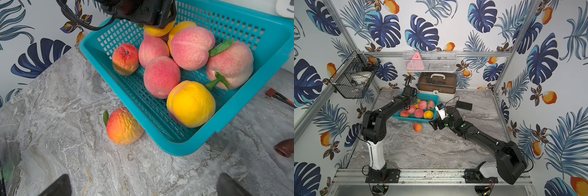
The basket near (284, 27), left or right of the fingertips, and how much? Reply in plain English. The TCP must translate sideways to align with the basket near (284, 27), by 20.5 cm to the right.
Vertically, in the gripper's view, how far is the basket near (284, 27) from the jaws' center line? Reply in plain English. In the tool frame, the up-or-down offset from the tool line to the basket near (284, 27) is 7.6 cm up.
Give the along-axis distance from the fingertip plane to the basket near (284, 27). Reply in plain English. The gripper's remaining advance to be level with the basket near (284, 27) is 18.0 cm.
